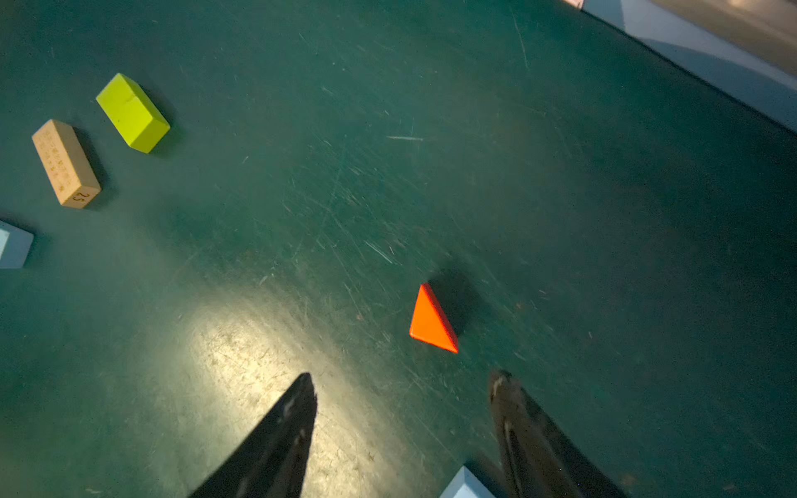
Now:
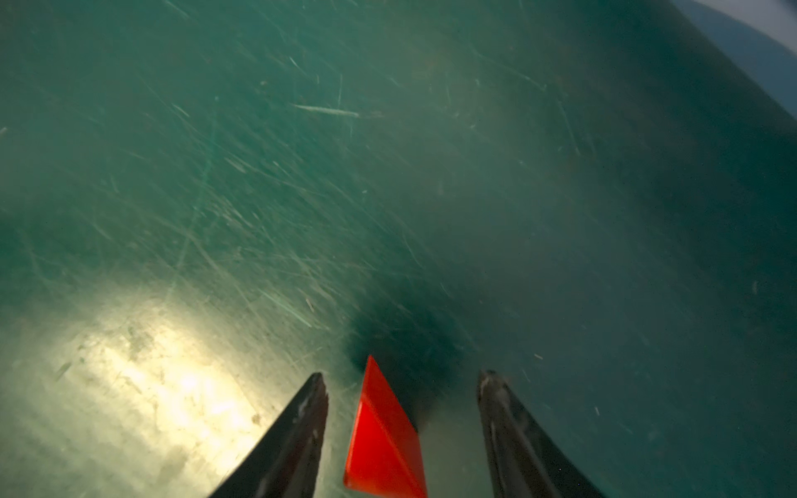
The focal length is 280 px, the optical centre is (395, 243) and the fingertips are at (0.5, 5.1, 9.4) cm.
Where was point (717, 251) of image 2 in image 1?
[690, 221]
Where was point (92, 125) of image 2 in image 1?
[284, 153]
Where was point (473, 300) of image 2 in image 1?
[495, 252]
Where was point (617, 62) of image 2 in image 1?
[599, 93]
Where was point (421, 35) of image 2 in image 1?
[461, 90]
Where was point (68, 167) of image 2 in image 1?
[273, 174]
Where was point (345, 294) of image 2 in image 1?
[412, 244]
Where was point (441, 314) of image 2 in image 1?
[473, 260]
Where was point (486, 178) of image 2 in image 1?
[503, 173]
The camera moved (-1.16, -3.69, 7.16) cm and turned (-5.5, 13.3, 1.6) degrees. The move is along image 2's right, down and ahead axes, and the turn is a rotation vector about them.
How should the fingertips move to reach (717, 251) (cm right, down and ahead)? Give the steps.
In image 1: (690, 221)
Lens distortion: small
Without the rotation = (690, 221) rotated by (5.5, -13.3, -1.6) degrees = (580, 194)
Disparity in x = 580 − 717 = -137 px
Pixels from centre = 580 − 395 = 185 px
Depth = (focal length × move right − pixels from centre × move ahead) / disparity = (280 × (-1.16) − 185 × 7.16) / (-137) = (-324.8 − 1324.6) / (-137) = -1649.4 / (-137) = 12.0 cm
Right of the camera = (x − centre x) × depth / focal length = (717 − 395) × 12.0 / 280 = 13.8 cm
Down from the camera = (y − centre y) × depth / focal length = (251 − 243) × 12.0 / 280 = 0.3 cm
From the fingertips = (right, down, depth) − fingertips = (13.8, 0.3, 12.0) − (0.5, 5.1, 9.4) = (13.3, -4.8, 2.6) cm
Is that point where the fingertips would close? no
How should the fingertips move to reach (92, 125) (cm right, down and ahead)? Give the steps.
In image 1: (284, 153)
Lens distortion: small
Without the rotation = (284, 153) rotated by (5.5, -13.3, -1.6) degrees = (189, 112)
Disparity in x = 189 − 92 = 97 px
Pixels from centre = 189 − 395 = -206 px
Depth = (focal length × move right − pixels from centre × move ahead) / disparity = (280 × (-1.16) − (-206) × 7.16) / 97 = (-324.8 − (-1474.96)) / 97 = 1150.16 / 97 = 11.9 cm
Right of the camera ≈ -12.9 cm
Down from the camera ≈ -4.6 cm
From the fingertips = (right, down, depth) − fingertips = (-12.9, -4.6, 11.9) − (0.5, 5.1, 9.4) = (-13.4, -9.7, 2.5) cm
Is that point where the fingertips would close? no
